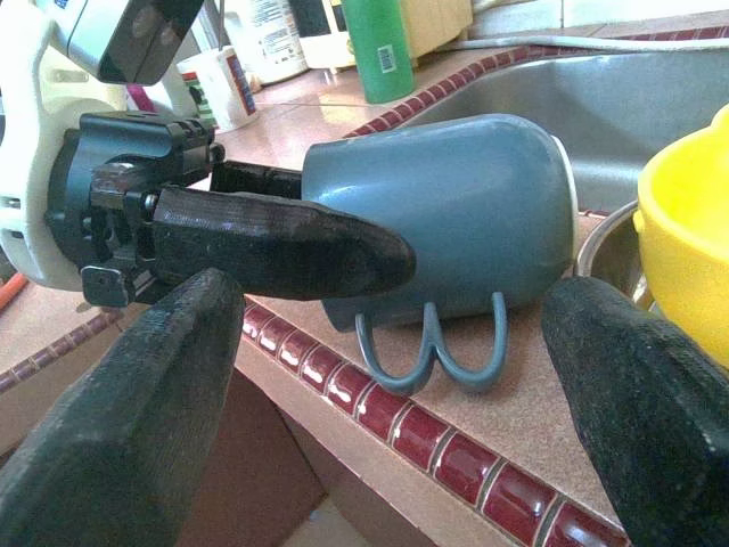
camera-to-point at (374, 266) distance:
4.9 inches
foreground pick, the point at (690, 382) vs the point at (498, 347):
the point at (690, 382)
the point at (57, 101) z distance from camera:
5.2 inches
the point at (428, 144) depth (from camera):
6.6 inches
3D distance between the point at (428, 144) and the point at (506, 87):
17.5 inches
